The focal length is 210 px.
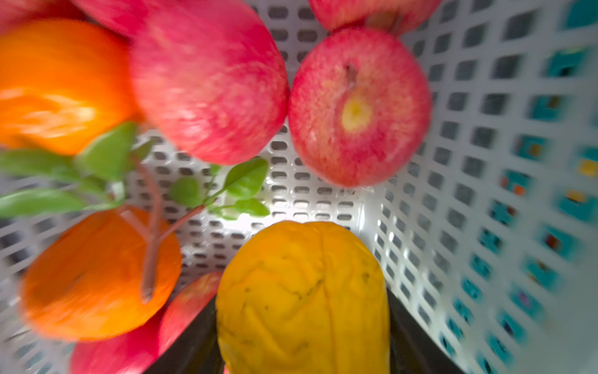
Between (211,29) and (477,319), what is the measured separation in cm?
13.5

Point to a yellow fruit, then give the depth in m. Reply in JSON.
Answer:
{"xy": [302, 291], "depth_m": 0.064}

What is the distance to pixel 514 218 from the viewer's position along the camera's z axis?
6.6cm

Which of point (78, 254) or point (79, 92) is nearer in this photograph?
point (79, 92)

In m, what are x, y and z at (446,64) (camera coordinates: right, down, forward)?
(0.060, -0.045, 0.087)

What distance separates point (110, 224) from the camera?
115 millimetres

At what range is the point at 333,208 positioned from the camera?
0.492 ft

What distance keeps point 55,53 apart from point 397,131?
12.1 centimetres

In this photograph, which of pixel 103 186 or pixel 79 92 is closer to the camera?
pixel 79 92

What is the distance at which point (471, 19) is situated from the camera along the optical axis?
0.249ft

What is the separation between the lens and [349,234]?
0.081 m

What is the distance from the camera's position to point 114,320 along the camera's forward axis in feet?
0.344

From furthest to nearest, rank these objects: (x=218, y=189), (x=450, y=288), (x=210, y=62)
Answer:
(x=218, y=189) → (x=450, y=288) → (x=210, y=62)

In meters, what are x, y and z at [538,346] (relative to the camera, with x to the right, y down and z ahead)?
(0.070, 0.046, 0.062)

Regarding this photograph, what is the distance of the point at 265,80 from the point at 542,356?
0.118 meters

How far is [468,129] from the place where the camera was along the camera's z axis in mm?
79

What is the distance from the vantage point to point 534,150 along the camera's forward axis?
6.1cm
